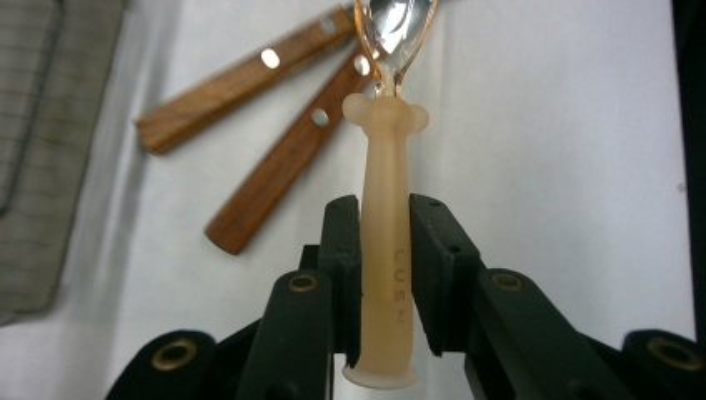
Question: which one closer to camera, the translucent spoon handle at (383, 250) or the spot at pixel (645, 107)?
1. the translucent spoon handle at (383, 250)
2. the spot at pixel (645, 107)
Answer: 1. the translucent spoon handle at (383, 250)

Question: Can you measure the translucent spoon handle at (383, 250) to the spot at pixel (164, 194)?
1. 2.3 in
2. 4.1 in
Answer: 2. 4.1 in

Question: What is the Euclidean distance between the spot at pixel (122, 84) and the spot at pixel (701, 164)?
1. 9.7 in
2. 5.4 in
Answer: 1. 9.7 in

Question: Looking at this photo, what's the depth of the spot at pixel (701, 164)?
1. 27.8 in
2. 5.8 in
3. 12.7 in
Answer: 2. 5.8 in

